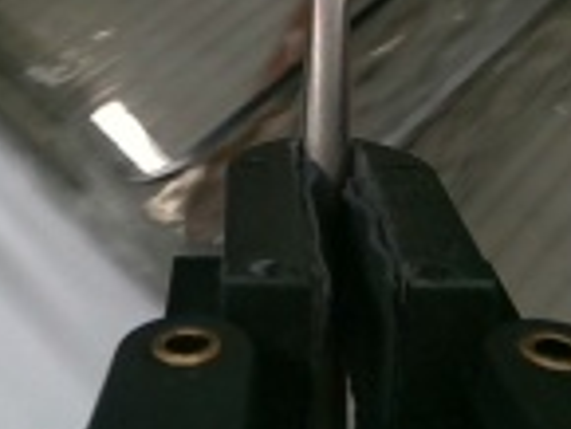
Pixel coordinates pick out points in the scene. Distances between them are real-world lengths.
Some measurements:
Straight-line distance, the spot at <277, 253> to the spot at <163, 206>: 11.8 cm.
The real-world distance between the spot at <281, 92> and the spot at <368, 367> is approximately 12.4 cm.
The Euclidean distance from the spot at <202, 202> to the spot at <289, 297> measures 13.1 cm.
